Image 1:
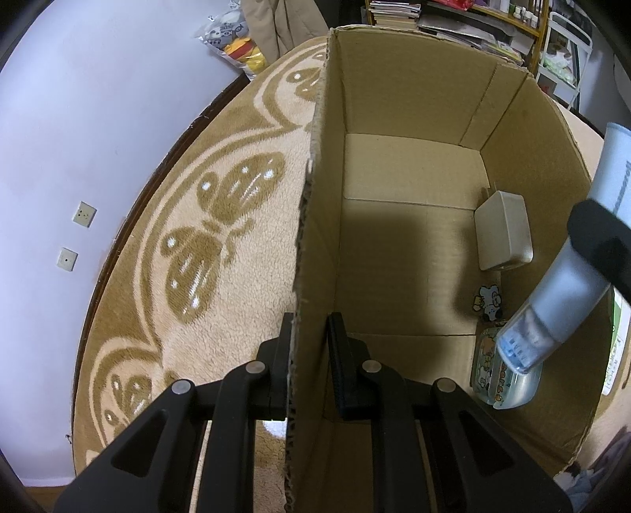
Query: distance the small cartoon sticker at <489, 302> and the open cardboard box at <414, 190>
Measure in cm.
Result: 10.5 centimeters
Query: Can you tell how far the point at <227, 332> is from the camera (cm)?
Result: 19.1 centimeters
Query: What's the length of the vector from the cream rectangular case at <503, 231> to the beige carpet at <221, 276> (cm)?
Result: 22.6 centimeters
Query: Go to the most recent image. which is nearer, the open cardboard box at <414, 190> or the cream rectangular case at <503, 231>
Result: the cream rectangular case
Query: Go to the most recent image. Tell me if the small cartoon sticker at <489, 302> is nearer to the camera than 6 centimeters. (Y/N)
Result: N
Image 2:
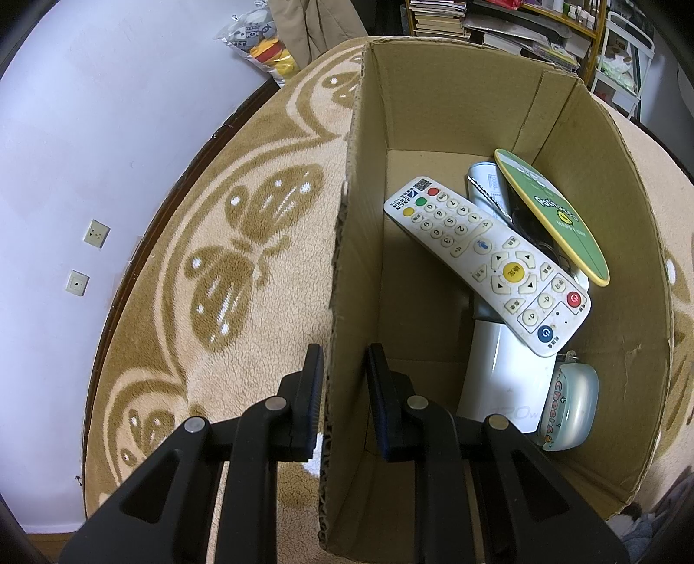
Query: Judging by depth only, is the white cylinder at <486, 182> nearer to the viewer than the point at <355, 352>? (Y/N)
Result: N
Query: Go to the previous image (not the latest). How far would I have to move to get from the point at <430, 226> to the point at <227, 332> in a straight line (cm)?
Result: 18.4 centimeters
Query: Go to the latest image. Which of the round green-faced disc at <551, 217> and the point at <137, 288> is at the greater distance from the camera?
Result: the point at <137, 288>
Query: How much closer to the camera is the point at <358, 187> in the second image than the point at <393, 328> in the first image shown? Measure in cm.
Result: 6.0 centimeters
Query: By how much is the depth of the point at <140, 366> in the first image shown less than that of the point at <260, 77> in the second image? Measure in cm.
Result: 66.4 centimeters
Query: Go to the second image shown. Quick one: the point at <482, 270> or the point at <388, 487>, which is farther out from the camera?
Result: the point at <388, 487>
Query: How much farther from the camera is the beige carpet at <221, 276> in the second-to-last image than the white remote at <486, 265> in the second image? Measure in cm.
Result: 8.8 centimeters
